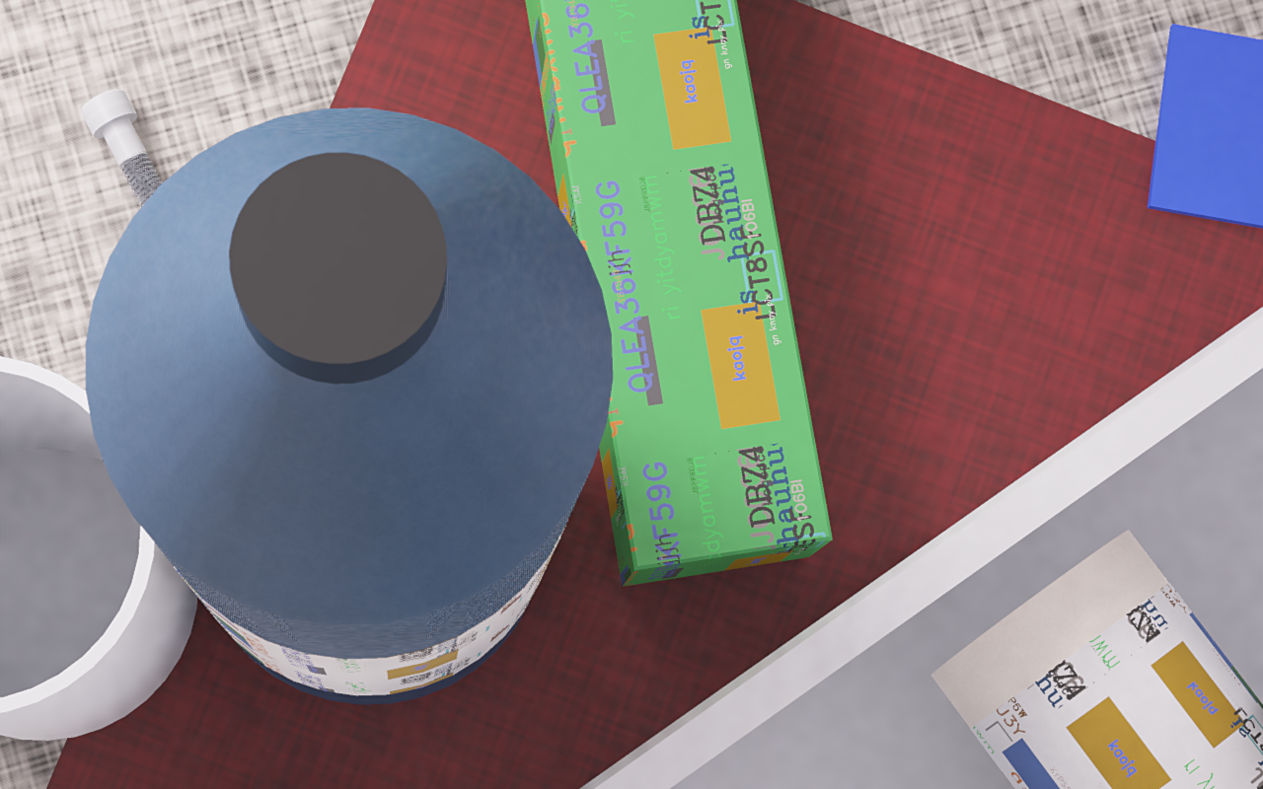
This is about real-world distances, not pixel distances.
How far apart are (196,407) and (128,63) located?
0.988ft

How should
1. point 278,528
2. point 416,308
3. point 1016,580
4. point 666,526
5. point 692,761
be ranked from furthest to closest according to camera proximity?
point 1016,580 > point 666,526 > point 692,761 > point 278,528 > point 416,308

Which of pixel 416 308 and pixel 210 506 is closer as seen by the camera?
pixel 416 308

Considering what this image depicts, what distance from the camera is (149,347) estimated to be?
0.417 metres

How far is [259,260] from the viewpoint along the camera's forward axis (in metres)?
0.366

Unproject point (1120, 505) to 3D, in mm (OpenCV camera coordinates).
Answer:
(126, 29, 686)

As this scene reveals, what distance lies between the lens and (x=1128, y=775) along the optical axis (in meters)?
0.578

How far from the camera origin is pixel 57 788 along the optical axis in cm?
65.5

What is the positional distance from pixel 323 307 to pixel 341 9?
0.343 metres

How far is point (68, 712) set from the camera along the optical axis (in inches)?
23.27

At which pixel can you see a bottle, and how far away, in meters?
[352, 394], 0.385 meters

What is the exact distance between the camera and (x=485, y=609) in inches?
19.36

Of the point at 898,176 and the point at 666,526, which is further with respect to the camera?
the point at 898,176

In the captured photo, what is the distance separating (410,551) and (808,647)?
0.154 meters

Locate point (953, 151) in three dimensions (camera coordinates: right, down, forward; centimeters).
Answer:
(8.5, -6.4, 70.2)

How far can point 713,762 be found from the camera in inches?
26.24

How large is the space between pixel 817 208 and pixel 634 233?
0.221 ft

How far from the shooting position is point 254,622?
0.474 meters
